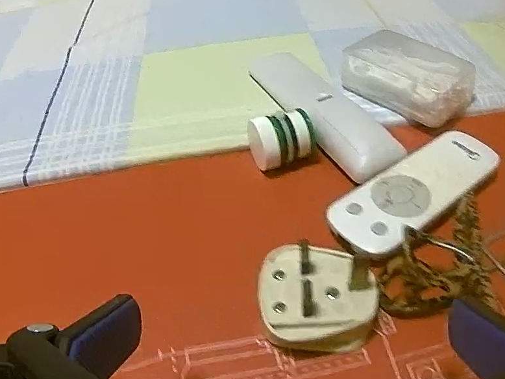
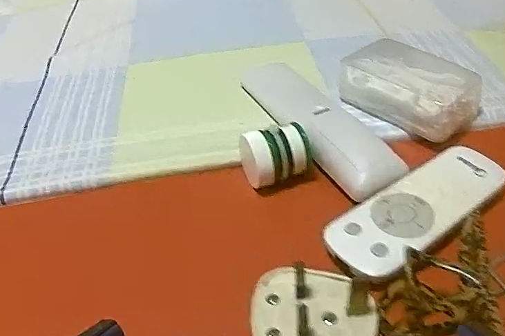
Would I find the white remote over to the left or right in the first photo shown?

Right.

